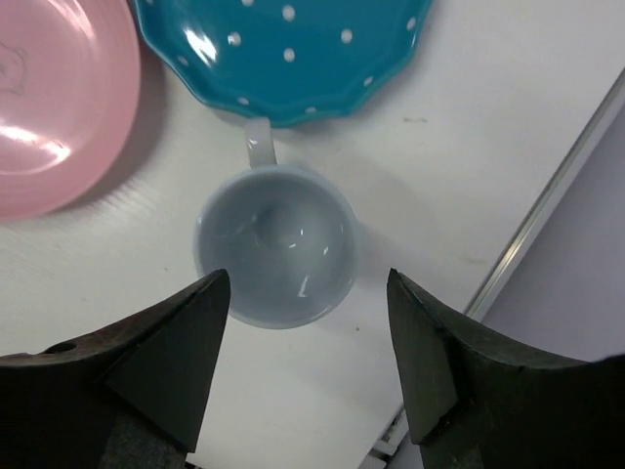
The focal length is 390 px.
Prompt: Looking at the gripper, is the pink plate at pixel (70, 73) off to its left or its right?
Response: Left

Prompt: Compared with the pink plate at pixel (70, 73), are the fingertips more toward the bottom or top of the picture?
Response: Bottom

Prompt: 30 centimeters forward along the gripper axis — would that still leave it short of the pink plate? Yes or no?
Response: No

